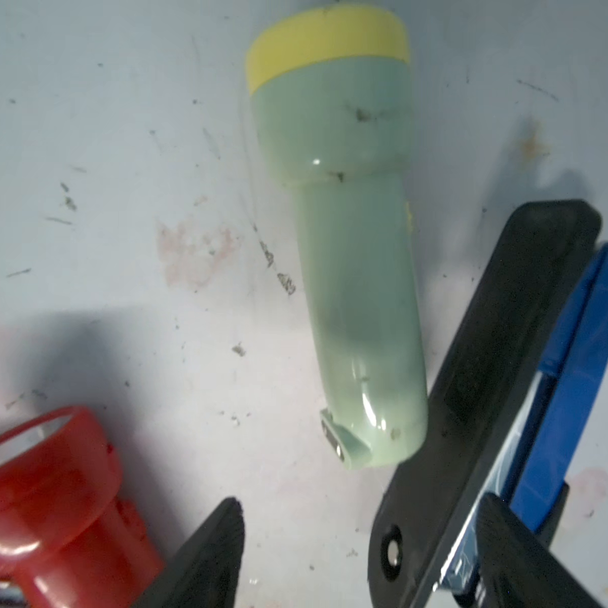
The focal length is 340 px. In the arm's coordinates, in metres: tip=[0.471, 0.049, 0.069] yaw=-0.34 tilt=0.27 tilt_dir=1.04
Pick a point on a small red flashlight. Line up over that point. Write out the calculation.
Small red flashlight: pixel (23, 505)
Going straight down, the gripper lands at: (349, 465)
Gap right in the picture ≈ -0.101 m
Gap up in the picture ≈ -0.006 m
Picture right, in the arm's axes = (cos(yaw), sin(yaw)) = (cos(-0.34), sin(-0.34)) = (0.943, -0.333)
Picture up, in the arm's axes = (-sin(yaw), cos(yaw)) = (0.333, 0.943)
Move = gap right × picture right + gap up × picture up = -0.101 × (0.943, -0.333) + (-0.006) × (0.333, 0.943) = (-0.097, 0.028) m
Goal = tip + move = (0.471, 0.049) + (-0.097, 0.028) = (0.374, 0.077) m
Length of the move = √((-0.097)² + 0.028²) = 0.101 m
Lined up before moving (within 0.02 m)? 0.101 ≥ 0.02, so no
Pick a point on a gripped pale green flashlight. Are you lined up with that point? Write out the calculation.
Gripped pale green flashlight: pixel (327, 68)
Going straight down, the gripper lands at: (349, 465)
Gap right in the picture ≈ -0.007 m
Gap up in the picture ≈ 0.107 m
Picture right, in the arm's axes = (cos(yaw), sin(yaw)) = (cos(-0.34), sin(-0.34)) = (0.943, -0.333)
Picture up, in the arm's axes = (-sin(yaw), cos(yaw)) = (0.333, 0.943)
Move = gap right × picture right + gap up × picture up = -0.007 × (0.943, -0.333) + 0.107 × (0.333, 0.943) = (0.029, 0.103) m
Goal = tip + move = (0.471, 0.049) + (0.029, 0.103) = (0.500, 0.152) m
Length of the move = √(0.029² + 0.103²) = 0.107 m
Lined up (within 0.02 m)? 0.107 ≥ 0.02, so no
